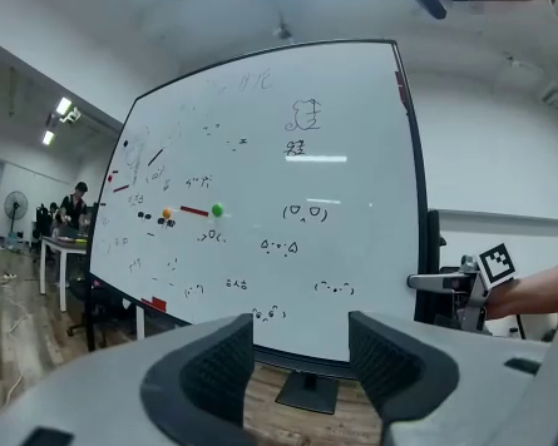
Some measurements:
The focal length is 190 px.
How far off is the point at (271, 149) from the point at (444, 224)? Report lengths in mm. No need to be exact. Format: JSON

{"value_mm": 1633}

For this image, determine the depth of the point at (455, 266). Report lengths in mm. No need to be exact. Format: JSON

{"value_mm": 1166}

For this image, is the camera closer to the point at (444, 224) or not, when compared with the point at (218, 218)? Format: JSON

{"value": false}

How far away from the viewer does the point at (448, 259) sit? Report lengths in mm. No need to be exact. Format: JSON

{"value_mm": 1203}

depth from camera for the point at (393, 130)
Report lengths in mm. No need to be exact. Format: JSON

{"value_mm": 364}

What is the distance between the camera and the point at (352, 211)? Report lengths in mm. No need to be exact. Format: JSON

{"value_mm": 370}

